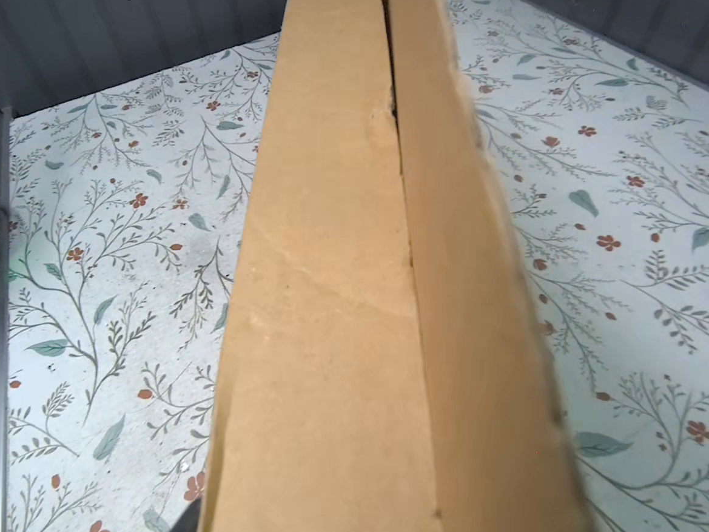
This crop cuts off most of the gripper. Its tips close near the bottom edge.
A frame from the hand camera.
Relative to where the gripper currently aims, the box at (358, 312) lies 1.1 cm to the right and 3.7 cm up.
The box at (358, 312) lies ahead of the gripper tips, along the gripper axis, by 2.7 cm.
